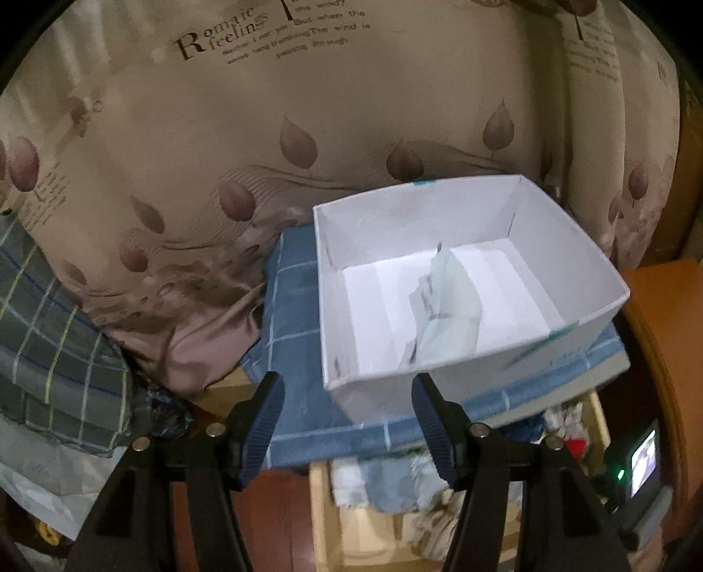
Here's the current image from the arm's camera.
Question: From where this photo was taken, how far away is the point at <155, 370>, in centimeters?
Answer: 62.5

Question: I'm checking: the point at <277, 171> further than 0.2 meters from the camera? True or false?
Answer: True.

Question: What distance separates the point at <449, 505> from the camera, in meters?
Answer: 0.238

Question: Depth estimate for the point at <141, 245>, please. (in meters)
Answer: 0.409

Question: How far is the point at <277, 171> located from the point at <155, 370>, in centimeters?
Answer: 65.8

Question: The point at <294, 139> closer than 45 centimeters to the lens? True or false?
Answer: True.

